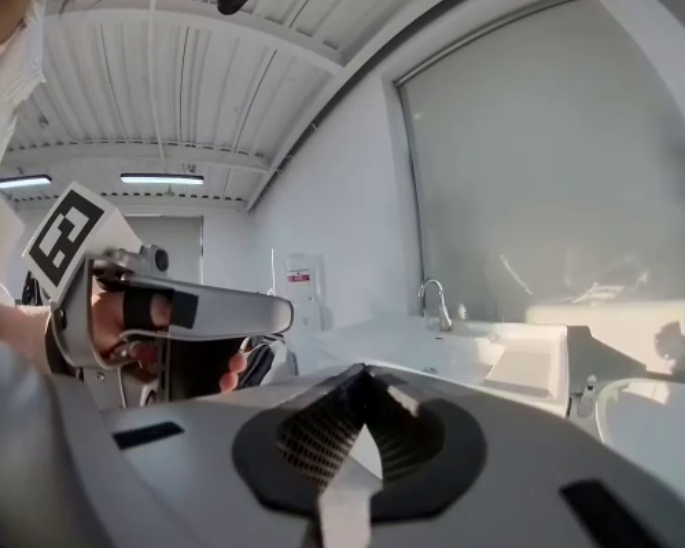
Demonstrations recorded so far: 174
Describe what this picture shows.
A wide-angle view of a bright white room with a sink and tap, a hand holding a grey device with a black-and-white marker on the left, and dark textured gripper jaws in the foreground.

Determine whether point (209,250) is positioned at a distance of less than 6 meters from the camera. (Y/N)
Y

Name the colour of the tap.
Silver

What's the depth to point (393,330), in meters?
1.00

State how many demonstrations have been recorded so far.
174 demonstrations

